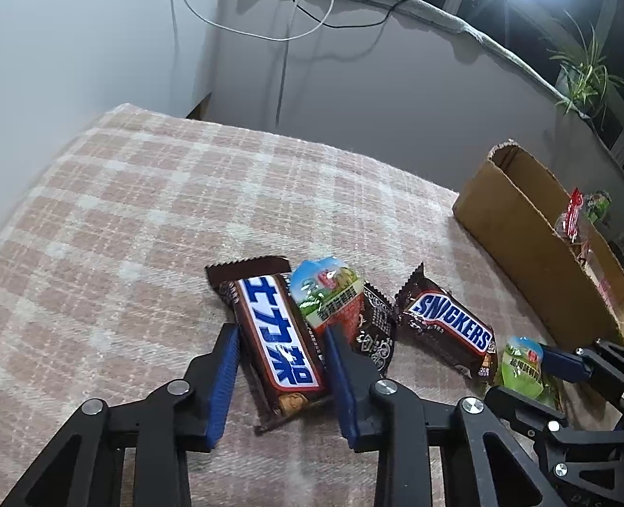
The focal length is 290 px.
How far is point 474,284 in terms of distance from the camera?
189mm

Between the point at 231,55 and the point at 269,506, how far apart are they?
26.32 inches

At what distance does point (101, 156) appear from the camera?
16.4cm

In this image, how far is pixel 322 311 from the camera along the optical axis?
122mm

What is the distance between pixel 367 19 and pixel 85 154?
53.7 centimetres

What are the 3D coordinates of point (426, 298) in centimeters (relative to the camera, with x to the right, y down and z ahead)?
(6.1, 2.3, 14.7)

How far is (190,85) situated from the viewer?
0.422 m

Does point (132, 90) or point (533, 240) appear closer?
point (533, 240)

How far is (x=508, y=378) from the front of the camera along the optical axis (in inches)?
5.21

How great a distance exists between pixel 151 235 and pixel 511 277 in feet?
0.863

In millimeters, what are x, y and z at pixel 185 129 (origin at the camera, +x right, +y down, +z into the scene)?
(-99, -101, 206)

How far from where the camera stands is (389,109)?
1.869 ft

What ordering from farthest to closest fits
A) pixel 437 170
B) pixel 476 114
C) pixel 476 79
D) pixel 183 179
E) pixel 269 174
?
pixel 437 170
pixel 476 114
pixel 476 79
pixel 269 174
pixel 183 179

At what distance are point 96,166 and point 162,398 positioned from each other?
17.3 cm

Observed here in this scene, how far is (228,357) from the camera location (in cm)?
9.5

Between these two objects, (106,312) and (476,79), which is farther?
(476,79)

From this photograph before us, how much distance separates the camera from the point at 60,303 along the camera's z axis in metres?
0.101

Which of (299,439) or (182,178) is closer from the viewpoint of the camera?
(299,439)

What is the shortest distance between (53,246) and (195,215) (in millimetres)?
88

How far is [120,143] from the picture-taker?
6.99 inches

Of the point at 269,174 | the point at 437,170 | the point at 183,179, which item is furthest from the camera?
the point at 437,170

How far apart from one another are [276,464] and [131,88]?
37.0 centimetres

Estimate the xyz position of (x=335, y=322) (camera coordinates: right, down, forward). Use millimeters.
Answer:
(10, 28, 120)
